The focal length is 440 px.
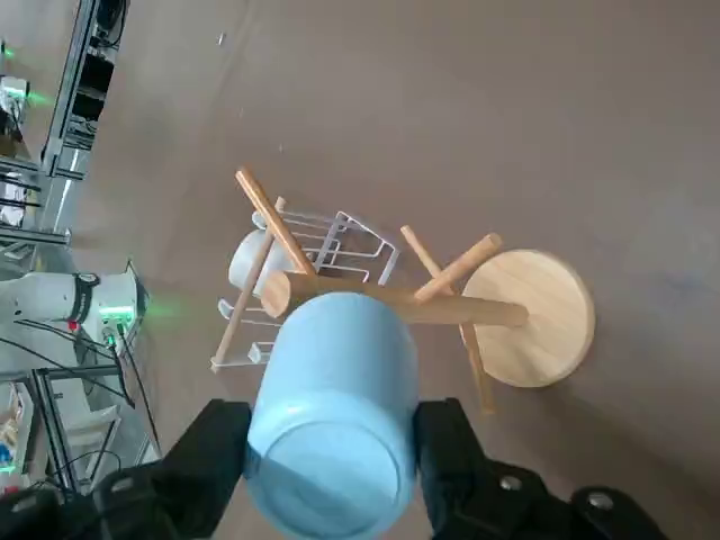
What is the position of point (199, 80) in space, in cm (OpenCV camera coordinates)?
(-39.6, -47.0, 104.5)

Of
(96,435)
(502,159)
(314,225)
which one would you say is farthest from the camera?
(96,435)

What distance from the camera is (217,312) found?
0.901 m

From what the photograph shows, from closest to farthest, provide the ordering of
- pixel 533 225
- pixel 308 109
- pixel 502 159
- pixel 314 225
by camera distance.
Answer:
pixel 533 225 → pixel 502 159 → pixel 314 225 → pixel 308 109

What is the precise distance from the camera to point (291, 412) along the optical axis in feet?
0.381

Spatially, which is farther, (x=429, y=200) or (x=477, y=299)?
(x=429, y=200)

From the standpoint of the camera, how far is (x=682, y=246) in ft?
1.290

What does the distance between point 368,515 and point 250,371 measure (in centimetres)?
72.8

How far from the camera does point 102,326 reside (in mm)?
1110

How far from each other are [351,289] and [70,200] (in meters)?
4.963

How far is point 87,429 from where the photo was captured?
9.539ft

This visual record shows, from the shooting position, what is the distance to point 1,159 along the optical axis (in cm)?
213.7

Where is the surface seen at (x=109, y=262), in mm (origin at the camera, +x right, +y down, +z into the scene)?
(-784, -37, 1336)

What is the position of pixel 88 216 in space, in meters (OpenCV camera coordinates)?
(-0.965, -0.204, 1.514)

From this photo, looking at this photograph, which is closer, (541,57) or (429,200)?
(541,57)

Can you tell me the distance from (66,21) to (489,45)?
2271 mm

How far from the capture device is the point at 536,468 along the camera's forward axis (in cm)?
46.2

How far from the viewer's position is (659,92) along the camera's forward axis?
415 millimetres

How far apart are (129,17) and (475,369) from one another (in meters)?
1.633

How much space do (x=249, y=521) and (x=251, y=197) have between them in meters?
0.703

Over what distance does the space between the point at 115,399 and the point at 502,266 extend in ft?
11.394

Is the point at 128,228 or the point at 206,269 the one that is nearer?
the point at 206,269

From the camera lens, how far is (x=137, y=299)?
1.144 m
